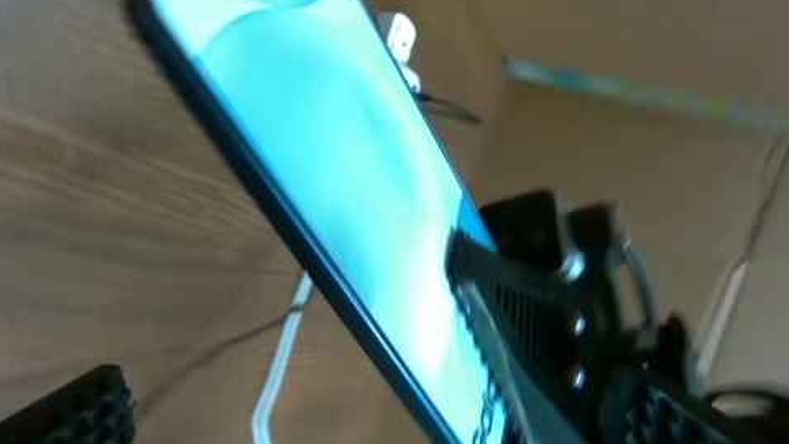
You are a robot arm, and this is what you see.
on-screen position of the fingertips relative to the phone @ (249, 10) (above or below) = below
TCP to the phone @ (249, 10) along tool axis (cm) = 5
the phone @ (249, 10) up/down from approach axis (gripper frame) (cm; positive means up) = 6
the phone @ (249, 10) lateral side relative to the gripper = left
